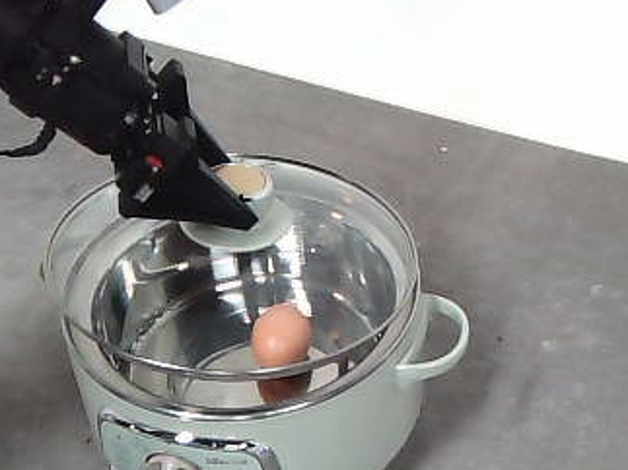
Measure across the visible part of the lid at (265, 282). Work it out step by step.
Real size ≈ 23.3 cm
Opposite edges: (66, 324), (415, 252)
Size in pixels = √((415 − 66)² + (324 − 252)²) = 356 px
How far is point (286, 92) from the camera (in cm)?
97.3
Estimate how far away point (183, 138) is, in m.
0.515
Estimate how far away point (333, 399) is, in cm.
52.0
